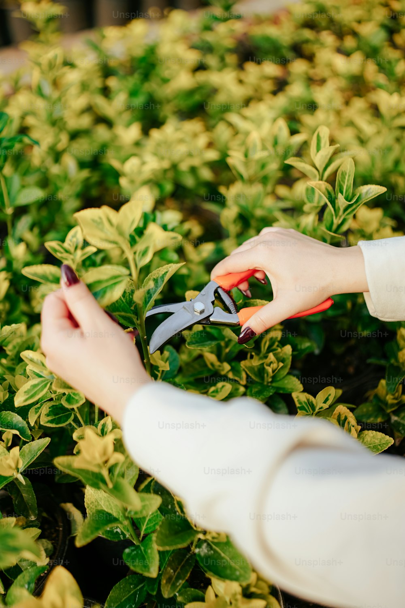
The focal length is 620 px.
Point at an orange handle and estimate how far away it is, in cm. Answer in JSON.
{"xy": [314, 310], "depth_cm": 62.5}
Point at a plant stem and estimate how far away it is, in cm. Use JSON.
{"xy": [139, 312], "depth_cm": 59.7}
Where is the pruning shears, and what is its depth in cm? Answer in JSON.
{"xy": [212, 312], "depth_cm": 62.7}
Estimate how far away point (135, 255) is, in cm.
59.2
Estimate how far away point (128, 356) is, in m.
0.50
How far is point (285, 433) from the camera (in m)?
0.43
